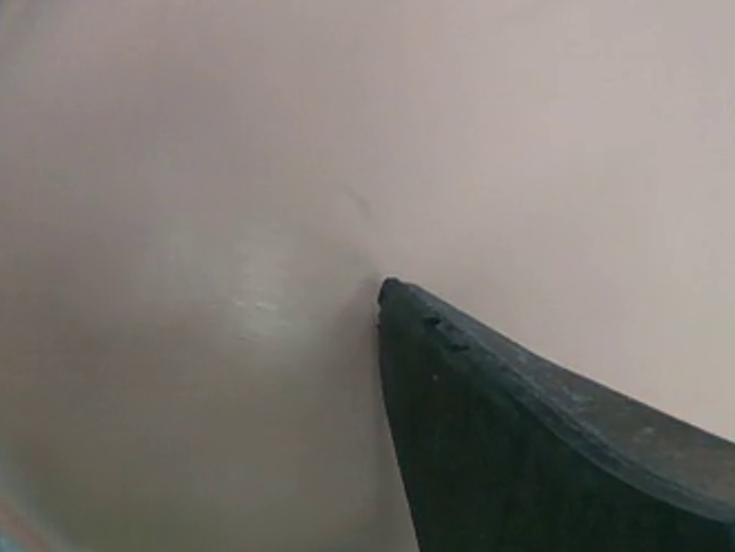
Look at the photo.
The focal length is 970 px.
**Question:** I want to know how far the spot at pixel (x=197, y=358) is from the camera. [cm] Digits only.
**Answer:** 15.4

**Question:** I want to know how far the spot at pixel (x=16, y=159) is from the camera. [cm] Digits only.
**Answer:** 14.5

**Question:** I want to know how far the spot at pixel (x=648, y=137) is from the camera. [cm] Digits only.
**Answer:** 21.1

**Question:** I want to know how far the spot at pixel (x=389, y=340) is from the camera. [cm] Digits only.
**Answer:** 14.7

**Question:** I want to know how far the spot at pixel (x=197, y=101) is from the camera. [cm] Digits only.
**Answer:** 16.3

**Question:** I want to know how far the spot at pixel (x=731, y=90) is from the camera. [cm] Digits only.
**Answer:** 22.4

